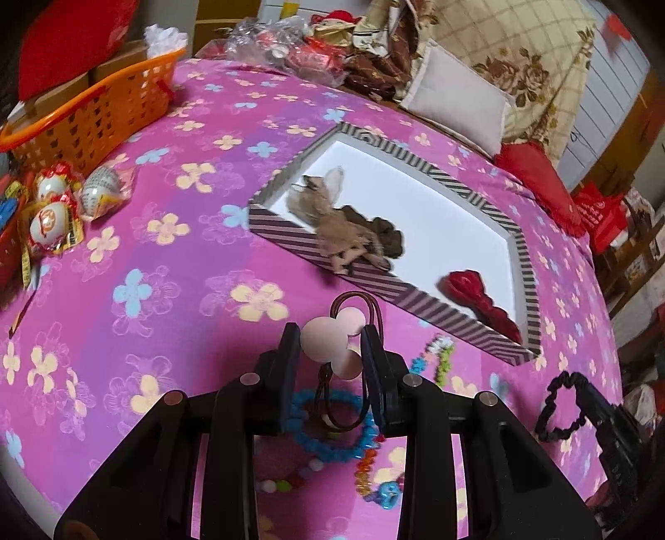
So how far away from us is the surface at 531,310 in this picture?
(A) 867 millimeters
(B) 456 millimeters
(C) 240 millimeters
C

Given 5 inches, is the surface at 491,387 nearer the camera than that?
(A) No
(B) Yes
A

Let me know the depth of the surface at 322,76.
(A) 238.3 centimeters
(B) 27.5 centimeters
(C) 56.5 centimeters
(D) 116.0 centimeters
C

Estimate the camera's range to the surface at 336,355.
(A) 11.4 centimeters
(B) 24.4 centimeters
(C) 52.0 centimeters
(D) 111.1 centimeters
A

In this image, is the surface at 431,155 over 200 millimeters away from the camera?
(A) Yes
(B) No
A

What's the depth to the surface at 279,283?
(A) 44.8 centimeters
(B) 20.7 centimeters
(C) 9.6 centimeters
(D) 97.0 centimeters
B

